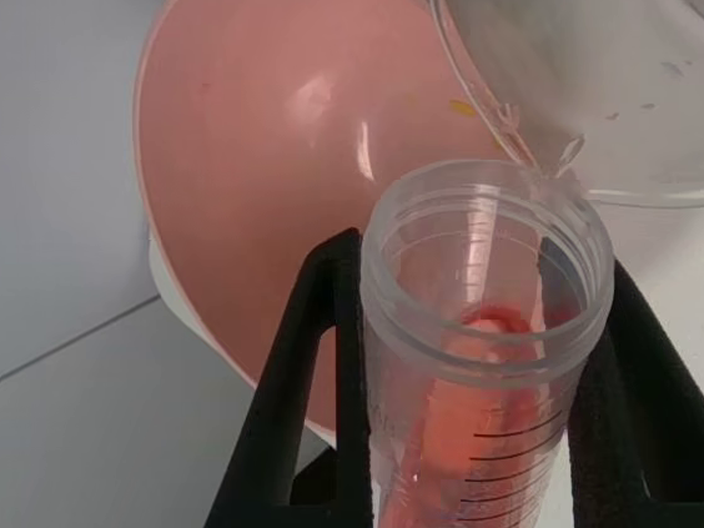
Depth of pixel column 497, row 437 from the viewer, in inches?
Around 4.1 inches.
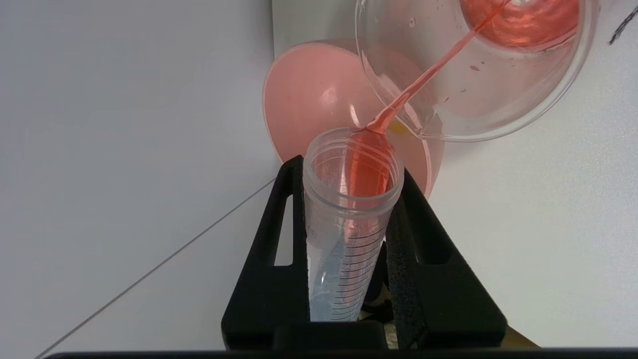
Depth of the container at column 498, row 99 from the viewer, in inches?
Around 8.3 inches.
